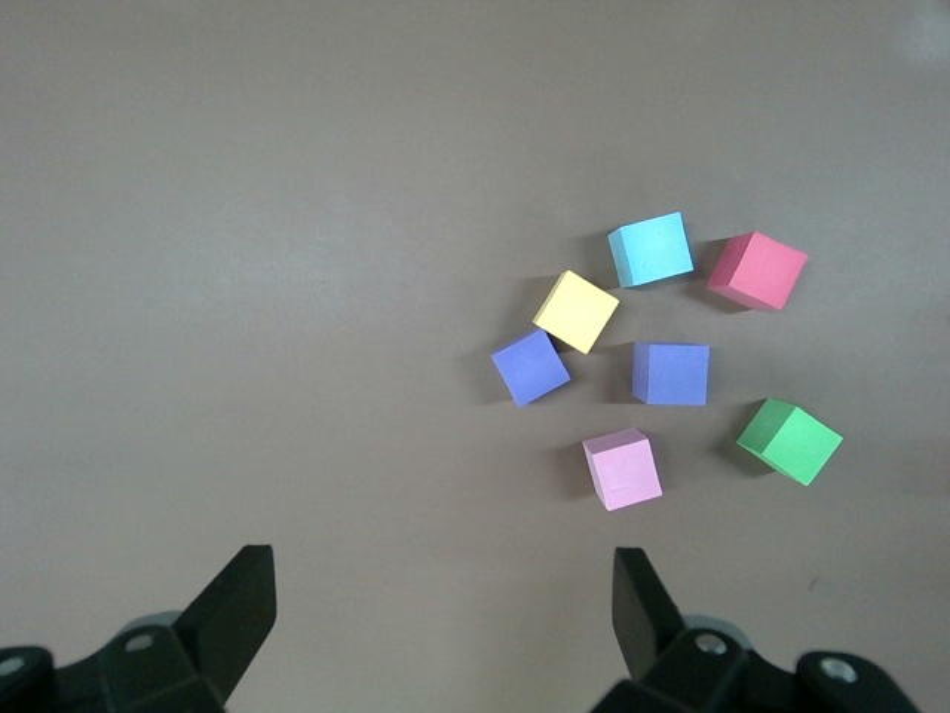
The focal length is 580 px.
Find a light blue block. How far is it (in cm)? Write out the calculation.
Position in the image: (650, 248)
Endpoints: (643, 222), (658, 279)
Span in the image = sqrt((658 - 643)**2 + (279 - 222)**2) = 59 px
Physical span ~ 5.9 cm
Depth = focal length * physical span / span in the image = 580 * 5.9 / 59 = 58.0 cm
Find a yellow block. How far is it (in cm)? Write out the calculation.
Position in the image: (575, 312)
Endpoints: (559, 338), (593, 283)
Span in the image = sqrt((593 - 559)**2 + (338 - 283)**2) = 65 px
Physical span ~ 6.3 cm
Depth = focal length * physical span / span in the image = 580 * 6.3 / 65 = 56.2 cm
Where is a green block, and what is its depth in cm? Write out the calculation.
Position in the image: (790, 438)
Endpoints: (772, 465), (806, 415)
Span in the image = sqrt((806 - 772)**2 + (465 - 415)**2) = 60 px
Physical span ~ 6.2 cm
Depth = focal length * physical span / span in the image = 580 * 6.2 / 60 = 59.9 cm
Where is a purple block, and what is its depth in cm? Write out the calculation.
Position in the image: (529, 364)
Endpoints: (516, 341), (544, 393)
Span in the image = sqrt((544 - 516)**2 + (393 - 341)**2) = 59 px
Physical span ~ 6.0 cm
Depth = focal length * physical span / span in the image = 580 * 6.0 / 59 = 59.0 cm
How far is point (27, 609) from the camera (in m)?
0.671
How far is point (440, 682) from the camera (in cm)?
67.5
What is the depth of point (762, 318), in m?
0.635
